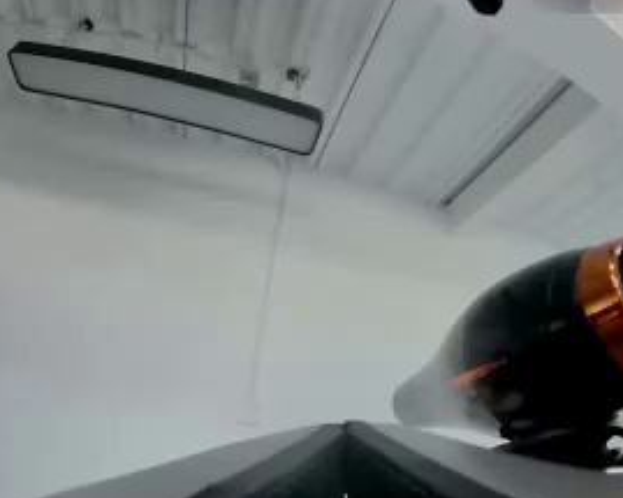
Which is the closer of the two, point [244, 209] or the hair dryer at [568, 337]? The hair dryer at [568, 337]
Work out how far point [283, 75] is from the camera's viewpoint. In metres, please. About 1.38 m
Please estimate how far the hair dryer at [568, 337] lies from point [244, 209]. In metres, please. About 1.61 m
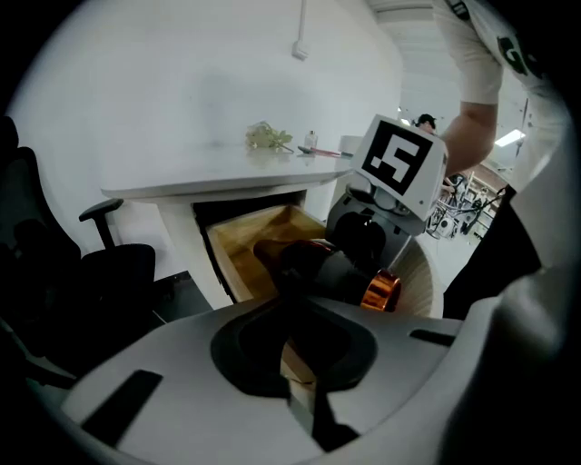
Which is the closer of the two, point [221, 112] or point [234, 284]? Point [234, 284]
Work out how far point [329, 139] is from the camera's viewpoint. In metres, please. About 0.78 m
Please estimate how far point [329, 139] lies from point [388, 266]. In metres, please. About 0.92 m
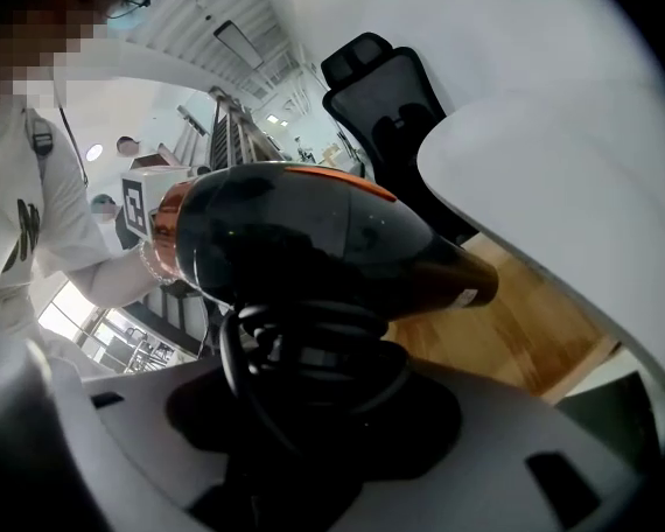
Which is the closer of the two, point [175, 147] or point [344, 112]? Point [344, 112]
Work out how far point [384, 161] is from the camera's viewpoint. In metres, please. About 0.85 m
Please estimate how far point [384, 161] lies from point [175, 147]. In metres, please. About 3.93 m
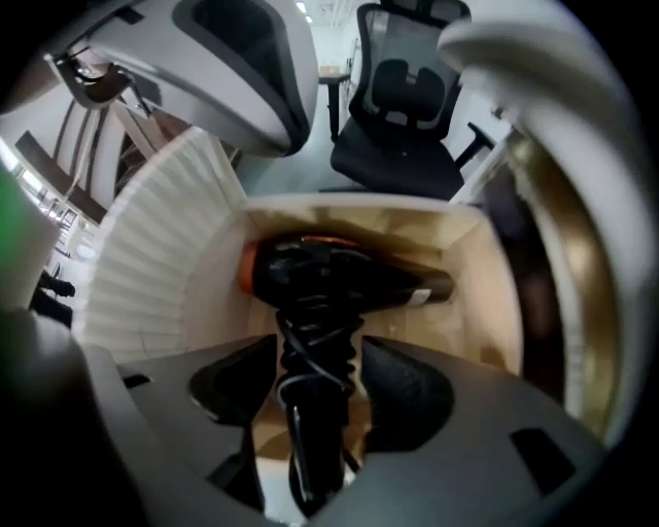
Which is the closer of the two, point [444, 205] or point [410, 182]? Point [444, 205]
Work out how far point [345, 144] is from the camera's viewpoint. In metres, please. About 0.50 m
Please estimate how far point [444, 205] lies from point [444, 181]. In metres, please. About 0.46 m
